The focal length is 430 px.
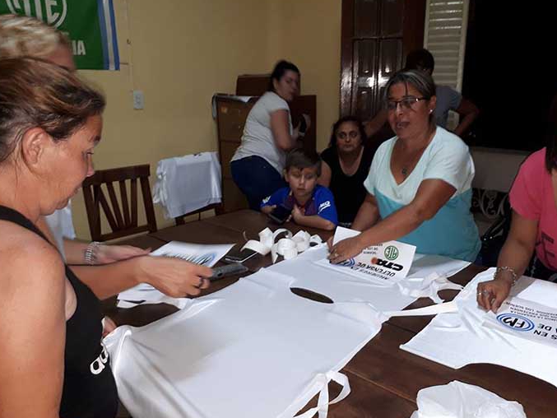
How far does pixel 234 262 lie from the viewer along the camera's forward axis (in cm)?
144

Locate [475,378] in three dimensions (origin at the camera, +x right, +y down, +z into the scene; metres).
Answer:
(0.38, 0.33, 0.84)

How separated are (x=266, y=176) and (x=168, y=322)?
2.00 meters

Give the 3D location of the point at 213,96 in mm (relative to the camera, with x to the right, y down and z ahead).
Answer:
(-598, -1033, 3962)

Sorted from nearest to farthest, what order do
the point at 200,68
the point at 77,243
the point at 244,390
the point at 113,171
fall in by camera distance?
the point at 244,390 < the point at 77,243 < the point at 113,171 < the point at 200,68

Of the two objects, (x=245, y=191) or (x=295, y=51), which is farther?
(x=295, y=51)

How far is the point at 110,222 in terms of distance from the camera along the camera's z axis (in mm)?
2120

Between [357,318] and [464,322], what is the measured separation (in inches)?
9.8

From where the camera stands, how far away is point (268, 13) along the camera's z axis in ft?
14.2

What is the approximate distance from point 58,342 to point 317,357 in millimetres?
516

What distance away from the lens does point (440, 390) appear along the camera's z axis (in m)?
0.79

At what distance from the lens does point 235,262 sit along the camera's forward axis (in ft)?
4.66

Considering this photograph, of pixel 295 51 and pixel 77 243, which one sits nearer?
pixel 77 243

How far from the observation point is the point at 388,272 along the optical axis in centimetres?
129

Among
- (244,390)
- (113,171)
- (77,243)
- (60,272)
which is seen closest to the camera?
(60,272)

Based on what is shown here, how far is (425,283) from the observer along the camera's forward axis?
122 centimetres

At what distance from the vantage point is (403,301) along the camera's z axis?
114cm

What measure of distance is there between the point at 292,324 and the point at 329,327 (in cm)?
9

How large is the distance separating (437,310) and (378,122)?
2.06m

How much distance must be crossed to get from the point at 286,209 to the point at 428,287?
962 millimetres

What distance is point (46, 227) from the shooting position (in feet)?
3.45

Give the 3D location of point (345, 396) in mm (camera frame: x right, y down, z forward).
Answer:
(121, 341, 784)
